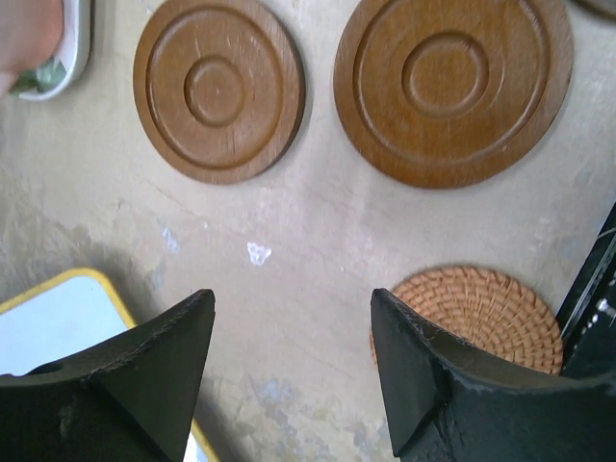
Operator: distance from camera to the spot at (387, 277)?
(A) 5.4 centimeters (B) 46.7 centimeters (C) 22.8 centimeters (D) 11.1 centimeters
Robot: C
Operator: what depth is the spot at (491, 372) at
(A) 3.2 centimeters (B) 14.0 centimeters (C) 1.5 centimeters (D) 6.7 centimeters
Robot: D
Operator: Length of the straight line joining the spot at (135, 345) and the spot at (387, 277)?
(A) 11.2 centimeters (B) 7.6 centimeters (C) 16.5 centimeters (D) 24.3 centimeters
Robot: C
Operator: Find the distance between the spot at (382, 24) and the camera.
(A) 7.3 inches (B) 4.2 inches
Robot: A
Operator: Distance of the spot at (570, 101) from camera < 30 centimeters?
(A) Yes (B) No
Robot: A
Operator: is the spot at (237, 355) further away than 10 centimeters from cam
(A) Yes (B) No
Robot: A
